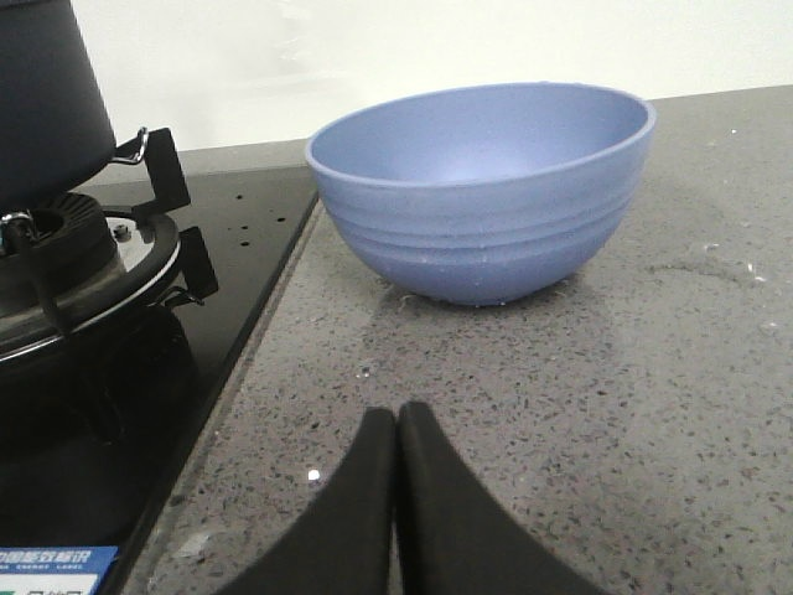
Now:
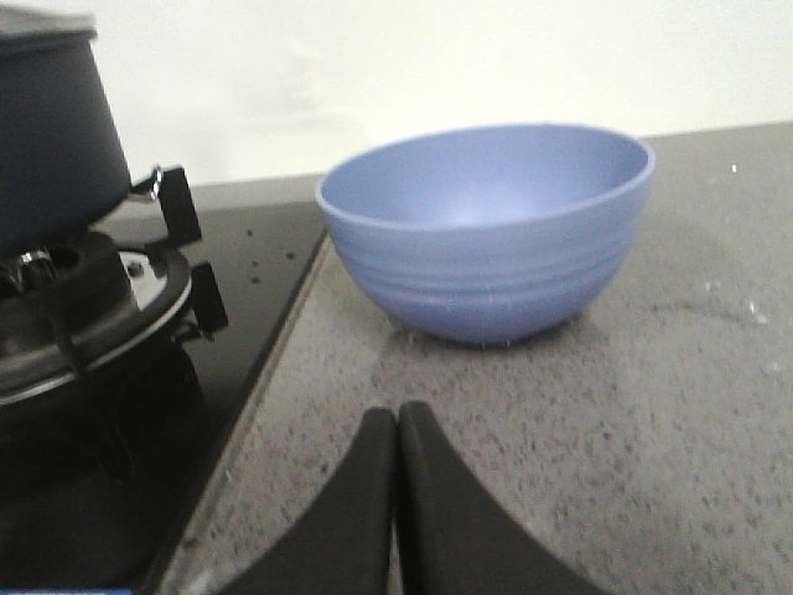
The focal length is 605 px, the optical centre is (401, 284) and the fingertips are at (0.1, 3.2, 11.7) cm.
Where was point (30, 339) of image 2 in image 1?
[13, 302]
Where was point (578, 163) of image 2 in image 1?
[576, 121]
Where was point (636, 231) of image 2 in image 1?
[635, 192]
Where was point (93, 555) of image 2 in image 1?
[82, 515]
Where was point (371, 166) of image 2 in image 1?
[363, 126]
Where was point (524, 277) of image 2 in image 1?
[519, 235]
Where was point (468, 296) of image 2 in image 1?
[462, 255]
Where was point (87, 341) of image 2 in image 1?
[72, 304]
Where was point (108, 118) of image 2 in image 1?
[90, 77]
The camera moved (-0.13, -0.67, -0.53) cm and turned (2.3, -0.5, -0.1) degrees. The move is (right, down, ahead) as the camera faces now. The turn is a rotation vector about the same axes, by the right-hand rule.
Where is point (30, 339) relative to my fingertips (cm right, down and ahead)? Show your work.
In image 1: (13, 302)
Lens distortion: small
Corrected for the turn = (13, 302) rotated by (-2.3, 0.5, 0.1) degrees = (20, 326)
Shift in y = 326 − 339 = -13 px
Pixels from centre = 326 − 284 = 42 px
Depth = (focal length × move down − pixels from centre × move ahead) ÷ shift = (605 × (-0.67) − 42 × (-0.53)) ÷ (-13) = (-405.35 − (-22.26)) ÷ (-13) = -383.09 ÷ (-13) = 29.5 cm
Right of the camera ≈ -17.9 cm
Down from the camera ≈ 2.6 cm
Offset = (right, down, depth) − fingertips = (-17.9, 2.6, 29.5) − (0.1, 3.2, 11.7) = (-18.0, -0.6, 17.8) cm
Is that point where the fingertips would close? no
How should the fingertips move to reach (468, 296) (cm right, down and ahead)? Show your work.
In image 1: (462, 255)
Lens distortion: small
Corrected for the turn = (462, 255) rotated by (-2.3, 0.5, 0.1) degrees = (467, 279)
Shift in y = 279 − 296 = -17 px
Pixels from centre = 279 − 284 = -5 px
Depth = (focal length × move down − pixels from centre × move ahead) ÷ shift = (605 × (-0.67) − (-5) × (-0.53)) ÷ (-17) = (-405.35 − 2.65) ÷ (-17) = -408 ÷ (-17) = 24.0 cm
Right of the camera = (x − centre x) × depth ÷ focal length = (468 − 401) × 24.0 ÷ 605 = 2.7 cm
Down from the camera = (y − centre y) × depth ÷ focal length = (296 − 284) × 24.0 ÷ 605 = 0.5 cm
Offset = (right, down, depth) − fingertips = (2.7, 0.5, 24.0) − (0.1, 3.2, 11.7) = (2.6, -2.7, 12.3) cm
Is that point where the fingertips would close? no
